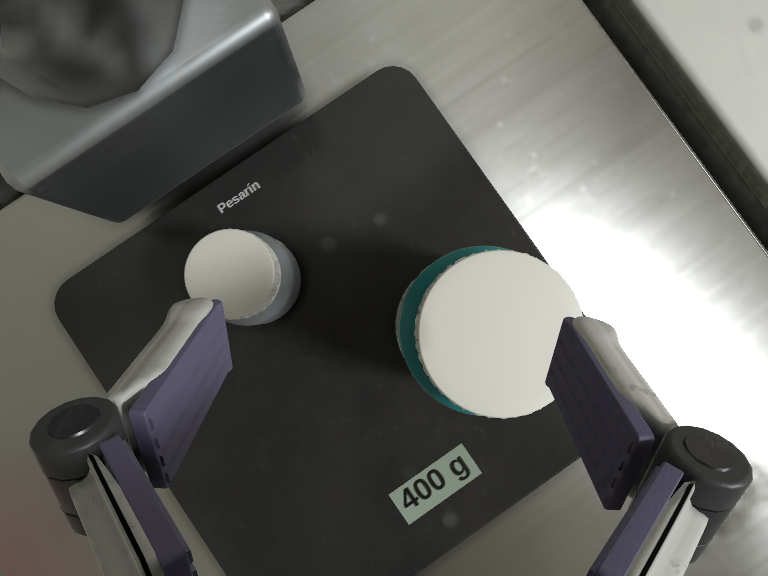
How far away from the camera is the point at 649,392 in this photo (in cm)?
10.3

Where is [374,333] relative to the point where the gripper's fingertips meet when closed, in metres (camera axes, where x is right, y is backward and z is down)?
(-0.009, -0.177, 0.015)

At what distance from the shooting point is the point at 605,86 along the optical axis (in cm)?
34.5

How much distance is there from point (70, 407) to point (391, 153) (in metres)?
0.27

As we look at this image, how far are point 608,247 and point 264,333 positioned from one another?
25.7 cm

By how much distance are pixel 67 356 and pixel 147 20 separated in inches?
9.89

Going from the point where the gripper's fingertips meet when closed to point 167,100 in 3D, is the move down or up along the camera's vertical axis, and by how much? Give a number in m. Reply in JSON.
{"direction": "up", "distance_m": 0.110}

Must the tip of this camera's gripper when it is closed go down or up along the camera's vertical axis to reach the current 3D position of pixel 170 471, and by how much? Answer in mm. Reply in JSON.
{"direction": "down", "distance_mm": 25}

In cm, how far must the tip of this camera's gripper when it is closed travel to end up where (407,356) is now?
8.8

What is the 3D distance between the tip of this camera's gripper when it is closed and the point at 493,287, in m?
0.07

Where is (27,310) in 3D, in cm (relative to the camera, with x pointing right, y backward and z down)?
(-26.3, -33.7, 1.7)

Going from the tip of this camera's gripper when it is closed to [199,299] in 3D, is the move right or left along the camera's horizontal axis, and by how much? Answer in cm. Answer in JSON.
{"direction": "left", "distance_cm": 5.3}

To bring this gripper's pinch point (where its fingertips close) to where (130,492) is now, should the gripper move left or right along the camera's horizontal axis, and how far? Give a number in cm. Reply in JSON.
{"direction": "left", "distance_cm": 4.4}

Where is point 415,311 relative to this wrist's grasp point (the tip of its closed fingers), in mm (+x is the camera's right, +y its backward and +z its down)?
(13, -81, -5)

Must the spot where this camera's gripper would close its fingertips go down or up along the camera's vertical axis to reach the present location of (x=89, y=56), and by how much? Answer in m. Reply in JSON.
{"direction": "up", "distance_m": 0.112}

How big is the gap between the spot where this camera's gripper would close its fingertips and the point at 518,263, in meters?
0.09

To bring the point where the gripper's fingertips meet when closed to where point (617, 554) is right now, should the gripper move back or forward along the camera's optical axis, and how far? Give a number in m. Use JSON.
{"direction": "back", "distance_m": 0.065}

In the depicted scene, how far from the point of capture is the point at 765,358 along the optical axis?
335 mm

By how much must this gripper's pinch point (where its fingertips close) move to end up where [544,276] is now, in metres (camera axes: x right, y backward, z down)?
(0.066, -0.059, -0.021)

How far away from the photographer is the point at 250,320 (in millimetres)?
279
